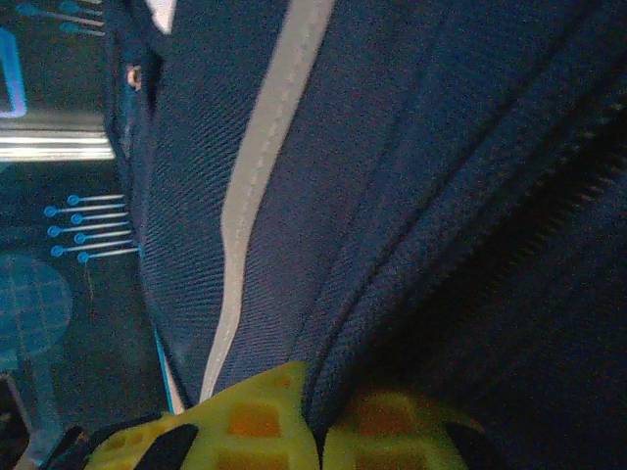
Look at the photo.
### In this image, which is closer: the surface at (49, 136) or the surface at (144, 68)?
The surface at (144, 68)

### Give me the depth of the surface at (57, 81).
Roughly 540 millimeters

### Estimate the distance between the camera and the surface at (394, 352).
Roughly 73 millimeters

